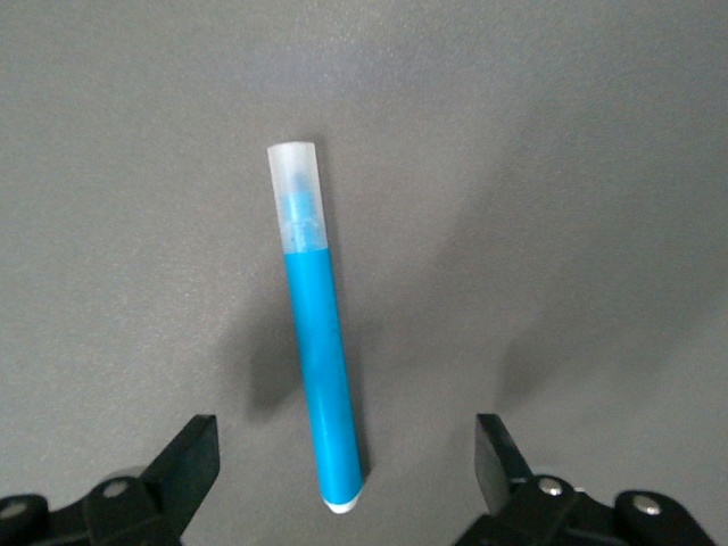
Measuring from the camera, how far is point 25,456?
0.163 metres

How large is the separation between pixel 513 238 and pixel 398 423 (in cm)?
8.1

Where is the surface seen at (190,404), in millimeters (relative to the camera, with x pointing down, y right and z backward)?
(48, -66, -163)

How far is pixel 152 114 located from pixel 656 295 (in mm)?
191

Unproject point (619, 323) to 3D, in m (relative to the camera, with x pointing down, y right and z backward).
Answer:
(0.018, 0.095, -0.165)

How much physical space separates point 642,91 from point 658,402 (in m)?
0.117

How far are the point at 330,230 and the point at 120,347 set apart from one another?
0.286 ft

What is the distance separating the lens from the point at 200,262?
15.4 cm

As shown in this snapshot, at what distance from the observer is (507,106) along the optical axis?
150mm

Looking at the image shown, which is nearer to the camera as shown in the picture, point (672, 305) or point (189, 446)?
point (189, 446)

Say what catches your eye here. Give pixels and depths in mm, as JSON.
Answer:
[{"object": "blue marker", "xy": [316, 352], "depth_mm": 150}]

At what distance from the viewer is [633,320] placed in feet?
0.541

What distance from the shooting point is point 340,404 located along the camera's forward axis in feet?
0.511

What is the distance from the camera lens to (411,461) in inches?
6.73

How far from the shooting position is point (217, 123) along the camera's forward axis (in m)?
0.146

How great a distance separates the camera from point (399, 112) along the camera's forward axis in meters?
0.148

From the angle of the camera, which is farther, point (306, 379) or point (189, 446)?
point (306, 379)
